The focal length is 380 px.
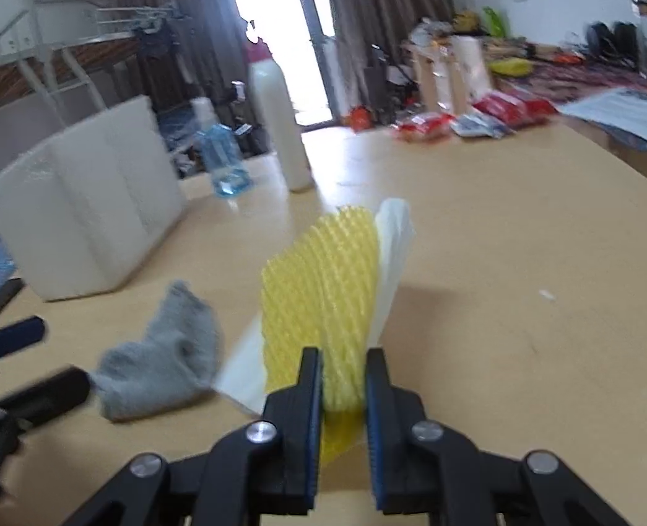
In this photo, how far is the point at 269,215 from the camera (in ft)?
1.235

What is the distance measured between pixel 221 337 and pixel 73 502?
0.146 meters

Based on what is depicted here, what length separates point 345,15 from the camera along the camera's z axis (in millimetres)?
2904

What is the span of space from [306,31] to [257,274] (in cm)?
370.3

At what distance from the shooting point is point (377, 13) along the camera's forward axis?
9.474 ft

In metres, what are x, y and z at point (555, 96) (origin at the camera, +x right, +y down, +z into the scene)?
(0.394, -0.286, 0.517)

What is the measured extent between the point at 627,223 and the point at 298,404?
0.268 meters

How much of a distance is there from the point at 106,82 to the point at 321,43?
223.4 centimetres

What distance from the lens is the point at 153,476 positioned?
6.3cm

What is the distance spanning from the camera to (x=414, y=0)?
279.9 centimetres

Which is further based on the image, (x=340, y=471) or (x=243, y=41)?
(x=243, y=41)

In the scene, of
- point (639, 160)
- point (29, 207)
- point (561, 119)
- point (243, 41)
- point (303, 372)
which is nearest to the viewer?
point (303, 372)

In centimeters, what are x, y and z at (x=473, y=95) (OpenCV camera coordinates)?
(39.5, -44.7, 88.3)

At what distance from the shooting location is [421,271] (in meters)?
0.238

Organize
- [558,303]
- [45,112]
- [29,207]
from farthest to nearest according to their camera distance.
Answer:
[45,112] > [29,207] > [558,303]

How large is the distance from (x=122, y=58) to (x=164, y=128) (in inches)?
38.33

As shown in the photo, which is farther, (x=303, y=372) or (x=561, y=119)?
(x=561, y=119)

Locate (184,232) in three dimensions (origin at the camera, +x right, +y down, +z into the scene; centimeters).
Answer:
(-15.7, -3.5, 40.9)

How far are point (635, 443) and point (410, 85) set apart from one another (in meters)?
2.983

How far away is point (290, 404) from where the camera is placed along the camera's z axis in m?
0.090

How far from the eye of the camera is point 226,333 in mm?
239

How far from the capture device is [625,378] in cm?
12.8

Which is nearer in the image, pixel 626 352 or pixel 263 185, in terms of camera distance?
pixel 626 352
